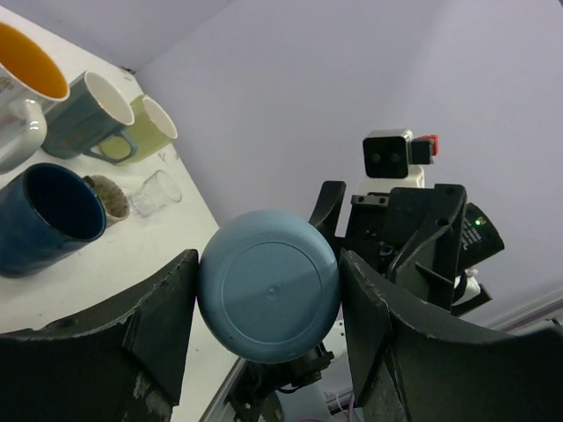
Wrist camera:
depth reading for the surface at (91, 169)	53.0 centimetres
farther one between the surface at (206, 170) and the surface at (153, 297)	the surface at (206, 170)
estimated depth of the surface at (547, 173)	77.8 centimetres
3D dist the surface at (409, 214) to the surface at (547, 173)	70.6 centimetres
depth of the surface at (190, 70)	91.5 centimetres
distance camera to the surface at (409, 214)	28.5 centimetres
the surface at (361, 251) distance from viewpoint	28.7 centimetres
